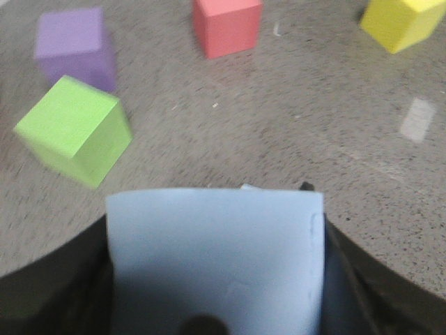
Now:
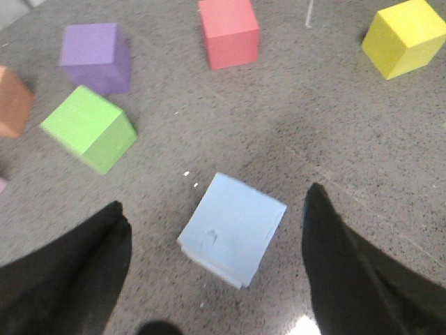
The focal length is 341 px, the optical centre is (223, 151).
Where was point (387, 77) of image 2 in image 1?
[392, 51]
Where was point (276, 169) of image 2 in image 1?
[298, 156]
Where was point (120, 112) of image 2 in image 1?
[115, 102]
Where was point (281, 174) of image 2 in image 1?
[305, 160]
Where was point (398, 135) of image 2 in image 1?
[418, 107]
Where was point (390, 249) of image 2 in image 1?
[441, 226]
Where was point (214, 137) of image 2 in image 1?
[222, 129]
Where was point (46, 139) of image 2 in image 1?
[20, 151]
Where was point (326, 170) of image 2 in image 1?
[352, 150]
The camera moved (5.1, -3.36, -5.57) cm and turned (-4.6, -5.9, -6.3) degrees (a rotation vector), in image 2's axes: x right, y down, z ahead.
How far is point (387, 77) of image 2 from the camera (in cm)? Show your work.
In image 1: (392, 51)
Lens distortion: small
Corrected for the turn = (392, 51) rotated by (4.6, 5.9, 6.3) degrees = (456, 36)
Disparity in x = 456 - 387 = 69 px
Pixels from centre = 456 - 223 = 233 px
Depth = (focal length * move right - pixels from centre * move ahead) / disparity = (341 * 5.1 - 233 * (-5.57)) / 69 = (1739.1 - (-1297.81)) / 69 = 3036.91 / 69 = 44.0 cm
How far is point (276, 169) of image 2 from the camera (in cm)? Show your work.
In image 1: (298, 156)
Lens distortion: small
Corrected for the turn = (298, 156) rotated by (4.6, 5.9, 6.3) degrees = (336, 139)
Disparity in x = 336 - 276 = 60 px
Pixels from centre = 336 - 223 = 113 px
Depth = (focal length * move right - pixels from centre * move ahead) / disparity = (341 * 5.1 - 113 * (-5.57)) / 60 = (1739.1 - (-629.41)) / 60 = 2368.51 / 60 = 39.5 cm
